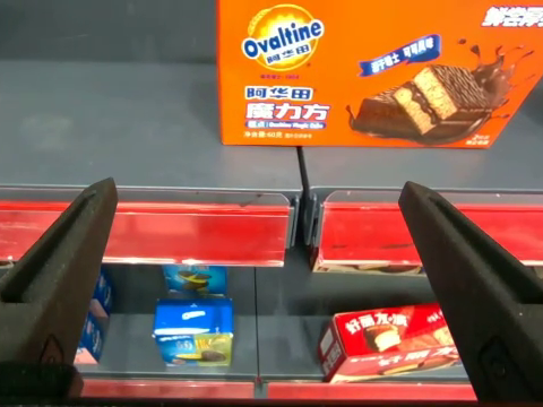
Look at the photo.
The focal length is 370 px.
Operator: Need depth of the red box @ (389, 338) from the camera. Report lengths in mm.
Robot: about 494 mm
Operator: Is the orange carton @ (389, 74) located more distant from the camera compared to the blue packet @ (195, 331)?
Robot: no
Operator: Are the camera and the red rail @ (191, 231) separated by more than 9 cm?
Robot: yes
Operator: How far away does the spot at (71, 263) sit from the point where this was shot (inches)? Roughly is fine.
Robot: about 3 in
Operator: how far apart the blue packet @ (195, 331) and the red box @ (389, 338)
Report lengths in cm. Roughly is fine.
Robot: about 25 cm
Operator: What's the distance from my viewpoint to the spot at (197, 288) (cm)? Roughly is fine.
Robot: about 58 cm
